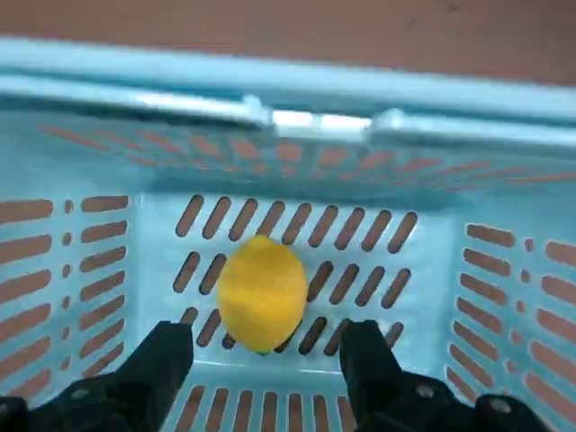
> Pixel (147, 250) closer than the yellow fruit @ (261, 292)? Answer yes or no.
No
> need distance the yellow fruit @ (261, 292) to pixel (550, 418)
Approximately 17 cm
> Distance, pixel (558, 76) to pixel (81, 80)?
Approximately 33 cm
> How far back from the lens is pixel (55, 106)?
Approximately 11 cm
